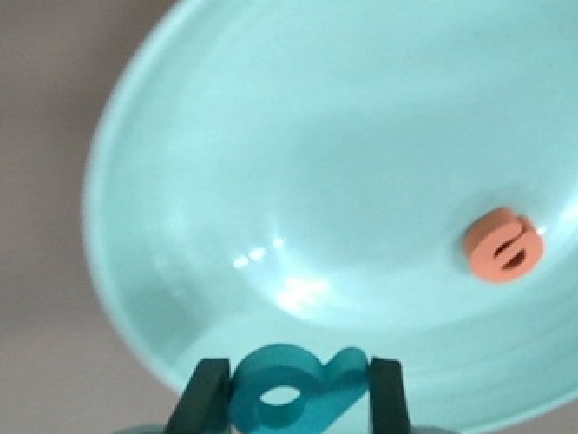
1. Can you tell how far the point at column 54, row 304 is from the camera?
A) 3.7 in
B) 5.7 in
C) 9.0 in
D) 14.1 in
C
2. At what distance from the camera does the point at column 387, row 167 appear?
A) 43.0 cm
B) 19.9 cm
B
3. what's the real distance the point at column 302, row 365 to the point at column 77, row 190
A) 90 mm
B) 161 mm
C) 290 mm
A
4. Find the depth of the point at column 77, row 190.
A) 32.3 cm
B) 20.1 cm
B
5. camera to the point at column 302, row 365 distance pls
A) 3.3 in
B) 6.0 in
B
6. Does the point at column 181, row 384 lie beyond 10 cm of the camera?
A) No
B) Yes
B
